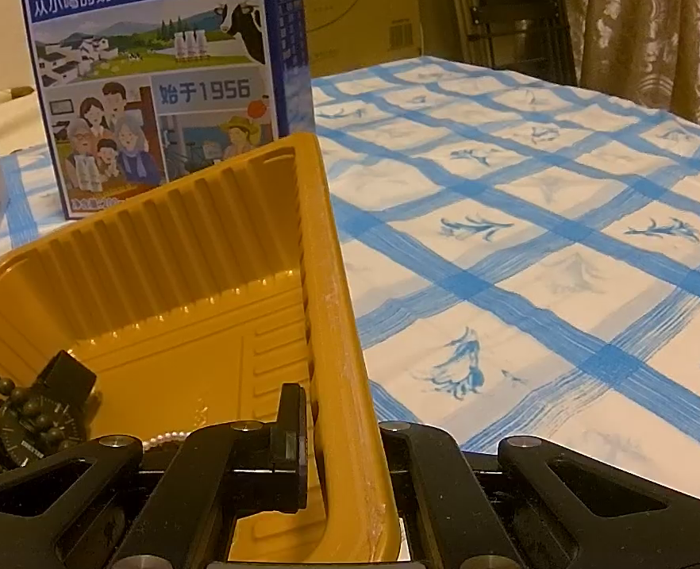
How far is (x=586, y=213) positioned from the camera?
438mm

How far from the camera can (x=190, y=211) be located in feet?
0.94

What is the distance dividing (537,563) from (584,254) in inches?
13.73

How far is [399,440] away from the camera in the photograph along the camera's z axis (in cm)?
9.8

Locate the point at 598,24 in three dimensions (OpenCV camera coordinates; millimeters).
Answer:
(743, -750, 1516)

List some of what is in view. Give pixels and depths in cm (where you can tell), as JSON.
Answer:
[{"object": "black watch", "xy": [40, 419], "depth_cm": 20.2}, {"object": "yellow tray", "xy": [333, 280], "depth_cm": 15.7}, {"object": "pale bead strand", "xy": [171, 437]}]

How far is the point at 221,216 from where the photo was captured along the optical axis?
0.29 m

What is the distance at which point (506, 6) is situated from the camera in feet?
5.01

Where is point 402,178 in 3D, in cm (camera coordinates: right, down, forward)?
(4.7, -9.4, 52.2)

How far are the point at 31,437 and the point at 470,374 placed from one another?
20.3cm

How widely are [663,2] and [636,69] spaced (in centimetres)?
22.3

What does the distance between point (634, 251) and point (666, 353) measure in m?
0.12

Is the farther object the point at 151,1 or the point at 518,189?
the point at 518,189

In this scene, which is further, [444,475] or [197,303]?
[197,303]

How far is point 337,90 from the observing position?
2.722ft

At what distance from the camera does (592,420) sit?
0.25 m

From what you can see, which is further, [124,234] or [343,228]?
[343,228]

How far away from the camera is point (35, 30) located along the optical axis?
411 millimetres
